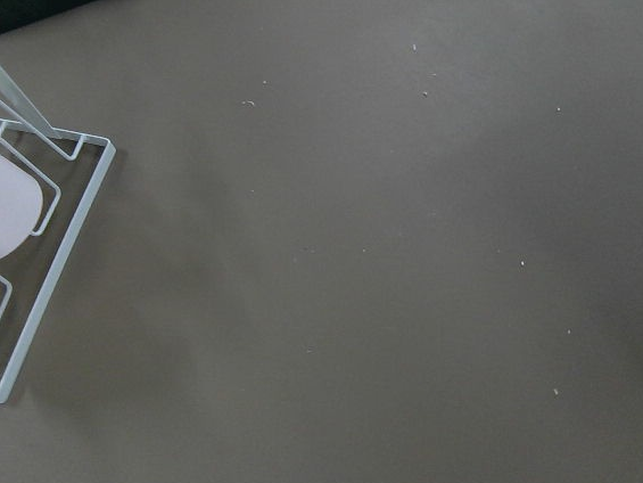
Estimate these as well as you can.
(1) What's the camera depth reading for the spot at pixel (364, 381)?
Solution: 39.3 cm
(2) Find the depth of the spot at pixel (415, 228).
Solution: 43.9 cm
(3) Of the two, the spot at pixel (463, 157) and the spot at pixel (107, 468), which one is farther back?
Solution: The spot at pixel (463, 157)
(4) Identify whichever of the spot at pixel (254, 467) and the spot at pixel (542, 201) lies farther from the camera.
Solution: The spot at pixel (542, 201)
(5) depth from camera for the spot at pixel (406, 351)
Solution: 40.1 cm
